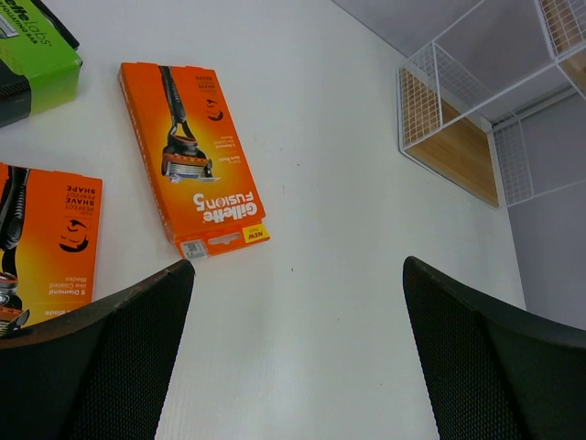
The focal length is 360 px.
To nudge the orange pack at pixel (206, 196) with the gripper, which way should the gripper head, left or right, from the camera's view?

left

To approach the orange pack from its side facing toward the gripper, should you come in from the left or right, in the camera's view?

right

